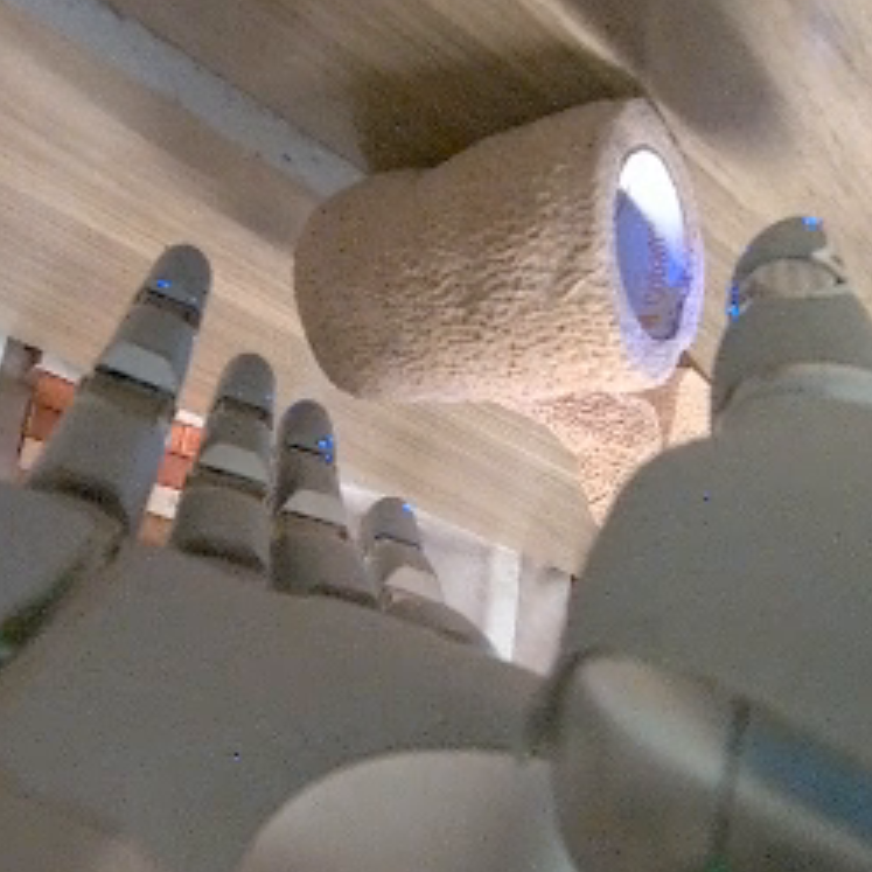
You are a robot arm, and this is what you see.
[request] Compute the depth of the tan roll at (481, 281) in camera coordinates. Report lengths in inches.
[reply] approx. 5.6 inches
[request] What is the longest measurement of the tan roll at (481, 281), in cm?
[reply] approx. 8.3 centimeters
